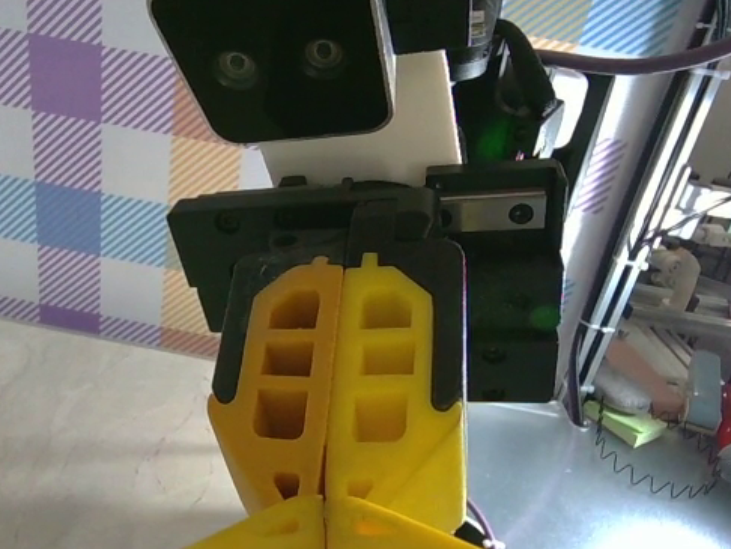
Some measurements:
Which has more distance from the camera: the point at (471,345) or the point at (420,78)?
the point at (471,345)
How far back from the lens is the point at (87,41)?
approx. 26.5 in
Give me the range from the camera to the point at (65,280).
approx. 30.9 in
From where the camera stands, is the point at (319,36) or the point at (656,412) closer?
the point at (319,36)
From where this photo was taken, how far away is the point at (133,224)?
approx. 29.7 in
